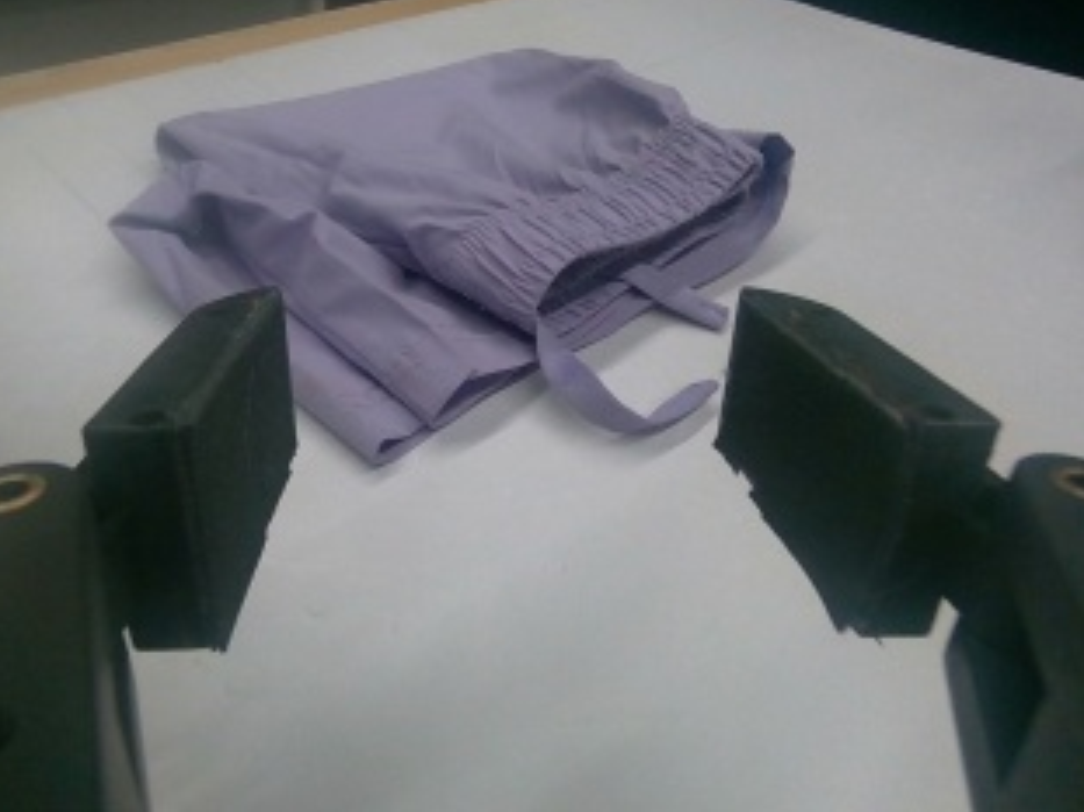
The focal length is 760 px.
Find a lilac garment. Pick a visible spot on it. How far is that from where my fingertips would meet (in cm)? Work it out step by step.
Where the fingertips would meet: pixel (504, 361), depth ≈ 10.8 cm
Lilac garment: pixel (479, 203), depth ≈ 24.9 cm
Ahead = object depth − fingertip depth = 24.9 − 10.8 = 14.1 cm
Right of the fingertips ≈ -0.2 cm
Down from the fingertips ≈ -5.8 cm
Total distance = √(ahead² + right² + down²) = √(14.1² + (-0.2)² + (-5.8)²) = 15.2 cm
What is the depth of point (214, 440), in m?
0.08
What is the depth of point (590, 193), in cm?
26.9
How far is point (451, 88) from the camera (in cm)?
37.5
